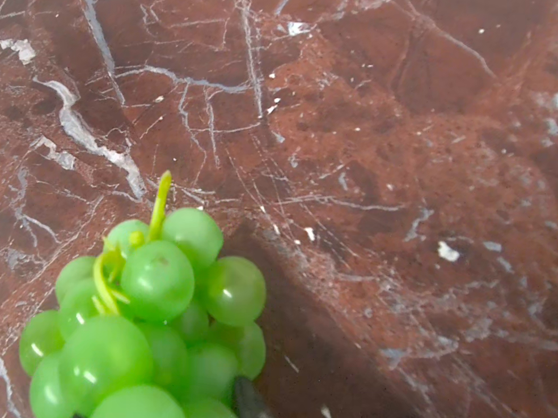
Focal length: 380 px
closer: point (450,335) or the grapes at (136,332) = The grapes at (136,332)
closer: point (284,35) or point (81,236) = Point (81,236)
closer: point (127,216) or point (511,358) = Point (511,358)
estimated depth of point (271,17) = 21 cm
est. distance the grapes at (136,332) to point (81,236) = 10 cm
viewer distance to point (338,80) = 19 cm
